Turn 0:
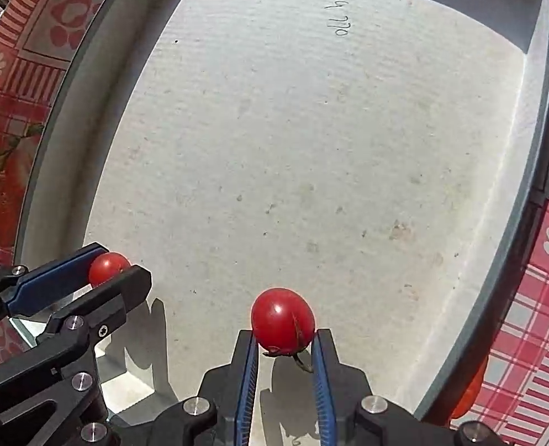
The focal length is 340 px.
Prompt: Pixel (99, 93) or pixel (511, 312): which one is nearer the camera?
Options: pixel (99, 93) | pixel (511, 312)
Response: pixel (511, 312)

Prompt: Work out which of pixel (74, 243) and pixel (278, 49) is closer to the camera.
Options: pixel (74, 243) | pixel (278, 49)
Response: pixel (278, 49)

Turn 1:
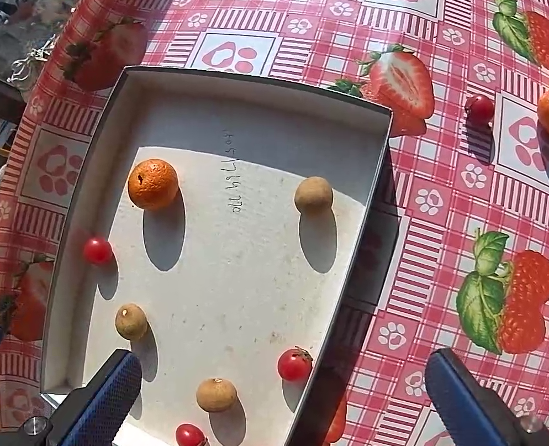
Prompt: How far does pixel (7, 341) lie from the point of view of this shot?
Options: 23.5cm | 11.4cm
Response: 23.5cm

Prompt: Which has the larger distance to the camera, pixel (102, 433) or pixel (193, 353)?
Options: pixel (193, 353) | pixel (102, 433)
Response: pixel (193, 353)

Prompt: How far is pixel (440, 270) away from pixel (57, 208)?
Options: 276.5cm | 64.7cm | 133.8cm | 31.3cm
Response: 31.3cm

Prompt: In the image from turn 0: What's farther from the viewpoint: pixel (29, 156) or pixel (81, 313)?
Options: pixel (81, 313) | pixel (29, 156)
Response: pixel (29, 156)

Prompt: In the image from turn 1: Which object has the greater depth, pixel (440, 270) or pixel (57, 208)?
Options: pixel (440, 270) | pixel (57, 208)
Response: pixel (57, 208)

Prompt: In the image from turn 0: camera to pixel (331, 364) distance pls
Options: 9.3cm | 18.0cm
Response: 9.3cm

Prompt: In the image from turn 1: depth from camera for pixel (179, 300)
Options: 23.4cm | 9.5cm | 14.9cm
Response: 23.4cm

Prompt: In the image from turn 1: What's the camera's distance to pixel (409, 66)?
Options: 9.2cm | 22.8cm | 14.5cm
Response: 22.8cm

